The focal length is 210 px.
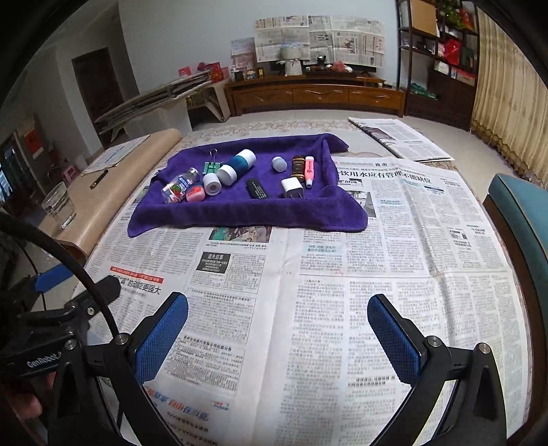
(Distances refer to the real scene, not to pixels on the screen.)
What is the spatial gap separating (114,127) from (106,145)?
1886 mm

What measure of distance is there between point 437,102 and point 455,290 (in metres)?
2.526

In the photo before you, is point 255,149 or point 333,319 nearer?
point 333,319

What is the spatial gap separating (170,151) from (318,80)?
5.959 ft

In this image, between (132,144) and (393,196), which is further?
(132,144)

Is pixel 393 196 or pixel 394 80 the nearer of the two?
pixel 393 196

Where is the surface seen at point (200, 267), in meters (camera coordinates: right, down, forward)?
(-0.100, 0.043, 0.259)

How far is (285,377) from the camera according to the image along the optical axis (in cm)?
16.6

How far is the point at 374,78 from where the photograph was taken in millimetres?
1505

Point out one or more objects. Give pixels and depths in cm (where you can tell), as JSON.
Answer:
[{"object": "purple towel", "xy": [240, 213], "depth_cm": 28.4}, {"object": "white charger", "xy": [292, 188], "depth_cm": 29.7}, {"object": "pink highlighter", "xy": [309, 171], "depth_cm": 34.5}, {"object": "teal chair", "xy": [521, 233]}]

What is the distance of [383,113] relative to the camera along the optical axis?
1.719 m

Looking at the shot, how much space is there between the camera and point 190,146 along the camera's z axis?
0.546 metres

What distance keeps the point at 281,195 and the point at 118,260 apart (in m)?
0.300

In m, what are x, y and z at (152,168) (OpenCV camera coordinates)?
(-0.349, -0.183, 0.493)

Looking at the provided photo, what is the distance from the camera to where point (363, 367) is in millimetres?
161

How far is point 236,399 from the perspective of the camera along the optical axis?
0.505 ft

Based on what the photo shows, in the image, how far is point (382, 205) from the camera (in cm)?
29.7

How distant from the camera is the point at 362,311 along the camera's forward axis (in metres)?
0.200
